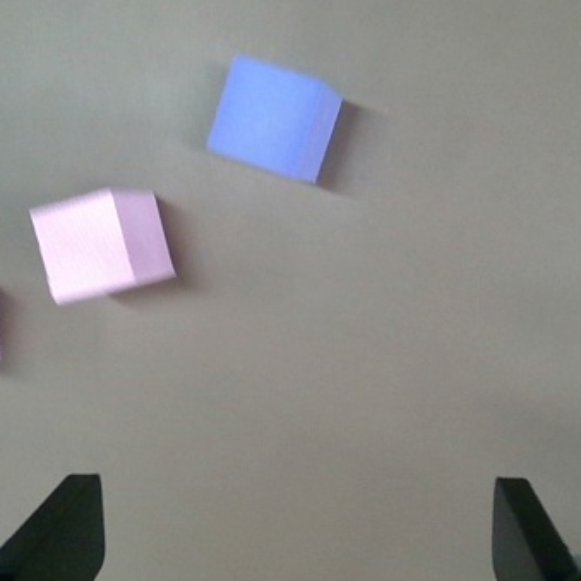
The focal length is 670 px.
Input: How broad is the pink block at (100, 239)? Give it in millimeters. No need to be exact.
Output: Around 81 mm.
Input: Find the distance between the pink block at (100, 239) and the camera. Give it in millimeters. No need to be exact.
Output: Around 425 mm.
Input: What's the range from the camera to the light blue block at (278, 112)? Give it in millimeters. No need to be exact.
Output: Around 401 mm.
